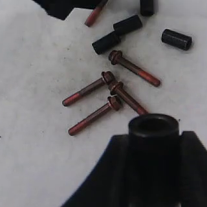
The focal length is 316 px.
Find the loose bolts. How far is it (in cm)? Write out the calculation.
Position in the image: (135, 68)
Endpoints: (110, 53), (155, 87)
Size in the image = √((155 − 110)² + (87 − 53)²) = 56 px
Real size ≈ 7.2 cm
Depth = focal length × real size / size in the image = 316 × 7.2 / 56 = 40.6 cm
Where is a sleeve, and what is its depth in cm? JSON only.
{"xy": [154, 176], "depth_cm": 10.2}
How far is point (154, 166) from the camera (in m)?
0.101
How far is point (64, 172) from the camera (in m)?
0.372
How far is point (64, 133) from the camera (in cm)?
38.9
